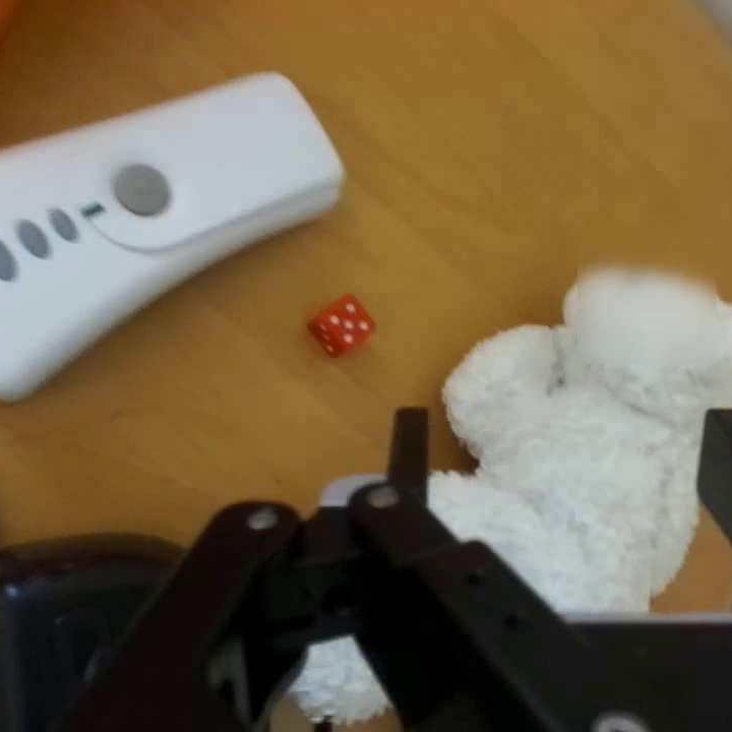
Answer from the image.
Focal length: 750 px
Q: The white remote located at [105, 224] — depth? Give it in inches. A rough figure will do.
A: about 8 in
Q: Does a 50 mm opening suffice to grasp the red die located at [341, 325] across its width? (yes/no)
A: yes
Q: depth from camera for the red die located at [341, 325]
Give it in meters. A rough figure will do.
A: about 0.25 m
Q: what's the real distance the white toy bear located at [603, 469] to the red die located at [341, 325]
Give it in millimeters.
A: about 99 mm
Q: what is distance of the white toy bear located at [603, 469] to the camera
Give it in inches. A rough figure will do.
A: about 10 in
